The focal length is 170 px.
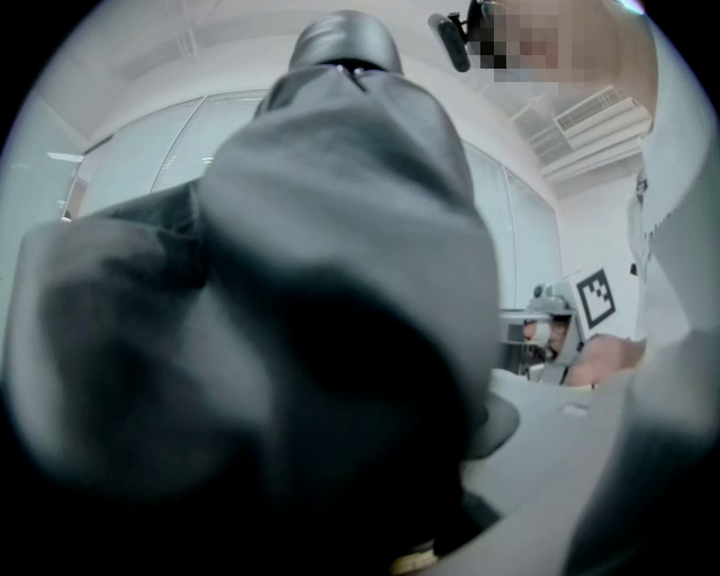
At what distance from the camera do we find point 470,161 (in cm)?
103.6

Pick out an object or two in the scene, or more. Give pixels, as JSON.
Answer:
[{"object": "air vent", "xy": [586, 109]}]
